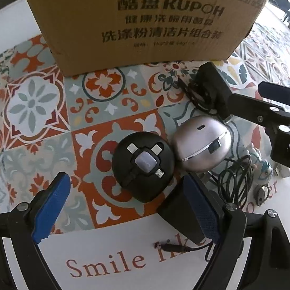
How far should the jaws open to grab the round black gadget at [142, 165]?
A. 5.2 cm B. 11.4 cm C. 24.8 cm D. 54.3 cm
A
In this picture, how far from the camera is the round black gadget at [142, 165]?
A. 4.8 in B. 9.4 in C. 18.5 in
A
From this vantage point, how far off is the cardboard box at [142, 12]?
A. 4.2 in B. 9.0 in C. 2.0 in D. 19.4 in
A
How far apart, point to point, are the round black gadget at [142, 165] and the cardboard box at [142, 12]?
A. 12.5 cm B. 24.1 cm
A
